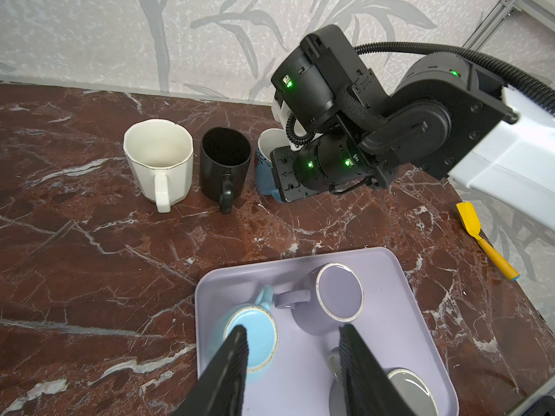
Is the gripper's left side, from the camera's view, the side facing the teal mug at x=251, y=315?
Yes
To widen the gap between the handle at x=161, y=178 and the teal mug by nudging only the teal mug, which side of the teal mug do you touch, left or right, in the camera's view?
Left
If the robot grabbed at the view's centre and missed the handle, on which side of the handle did that attempt land, left or right?
Right
